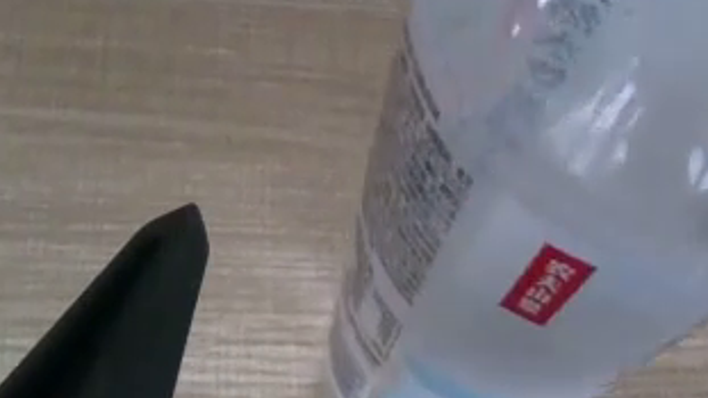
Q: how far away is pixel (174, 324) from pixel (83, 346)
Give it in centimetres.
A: Approx. 1.7 centimetres.
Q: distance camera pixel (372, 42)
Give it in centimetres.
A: Approx. 27.1 centimetres.
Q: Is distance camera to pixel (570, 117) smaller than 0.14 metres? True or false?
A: True.
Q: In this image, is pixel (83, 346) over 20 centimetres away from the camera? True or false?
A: False.
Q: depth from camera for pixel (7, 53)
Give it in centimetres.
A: Approx. 24.7 centimetres.
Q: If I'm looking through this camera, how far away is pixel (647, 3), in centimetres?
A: Approx. 6.2 centimetres.
